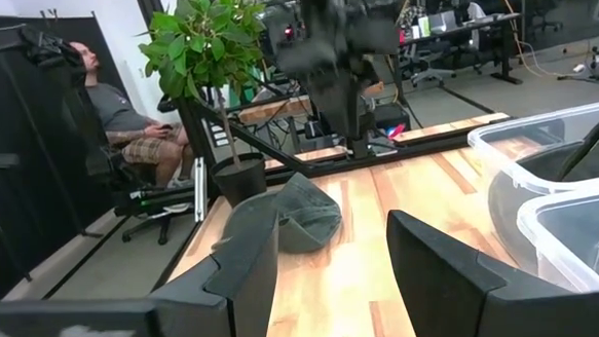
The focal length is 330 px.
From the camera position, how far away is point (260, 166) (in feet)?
2.315

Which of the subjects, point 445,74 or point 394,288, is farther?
point 445,74

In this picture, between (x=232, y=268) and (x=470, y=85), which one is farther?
(x=470, y=85)

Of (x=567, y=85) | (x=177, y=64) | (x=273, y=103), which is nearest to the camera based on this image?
(x=177, y=64)

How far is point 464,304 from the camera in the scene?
6.3 cm

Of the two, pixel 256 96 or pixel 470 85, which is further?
pixel 470 85

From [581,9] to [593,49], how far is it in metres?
0.577

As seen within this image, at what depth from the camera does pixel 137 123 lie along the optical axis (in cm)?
198.4

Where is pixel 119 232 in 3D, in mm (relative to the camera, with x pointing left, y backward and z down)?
(1441, -2692, 515)

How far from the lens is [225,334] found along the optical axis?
5.6 centimetres

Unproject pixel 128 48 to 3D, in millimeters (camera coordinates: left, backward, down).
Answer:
(1706, -3364, -1198)

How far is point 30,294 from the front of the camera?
2087mm

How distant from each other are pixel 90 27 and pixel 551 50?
535.2cm

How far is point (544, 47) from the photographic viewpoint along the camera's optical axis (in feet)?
14.021

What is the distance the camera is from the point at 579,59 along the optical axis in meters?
3.933

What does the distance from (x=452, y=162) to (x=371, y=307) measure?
1.383 feet

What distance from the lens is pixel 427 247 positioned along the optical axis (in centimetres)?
7.7

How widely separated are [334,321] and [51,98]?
3.071 metres

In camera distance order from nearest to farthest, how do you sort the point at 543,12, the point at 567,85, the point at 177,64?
1. the point at 177,64
2. the point at 567,85
3. the point at 543,12

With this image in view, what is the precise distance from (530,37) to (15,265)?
19.023 ft

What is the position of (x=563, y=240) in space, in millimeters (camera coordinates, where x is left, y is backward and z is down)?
(-222, -272, 61)

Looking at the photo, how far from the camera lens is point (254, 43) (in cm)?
57.9

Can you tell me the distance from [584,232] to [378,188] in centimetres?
41.0
